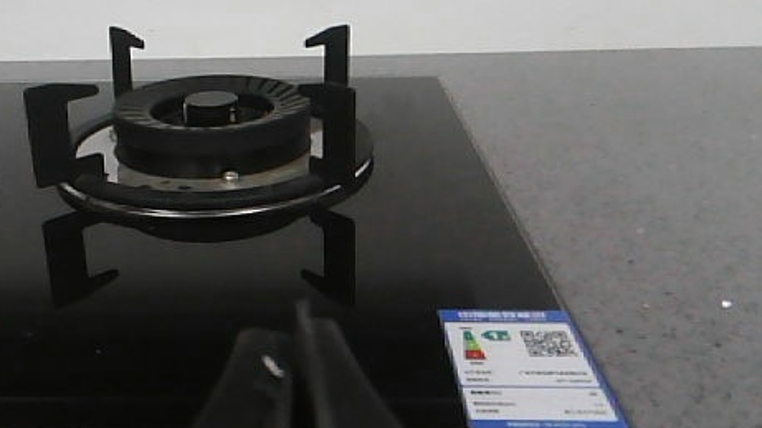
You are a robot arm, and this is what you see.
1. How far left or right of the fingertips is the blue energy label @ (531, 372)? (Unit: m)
0.08 m to the right
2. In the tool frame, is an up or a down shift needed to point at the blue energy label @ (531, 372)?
down
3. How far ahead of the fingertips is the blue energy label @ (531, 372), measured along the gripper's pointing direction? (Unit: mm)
approx. 130 mm
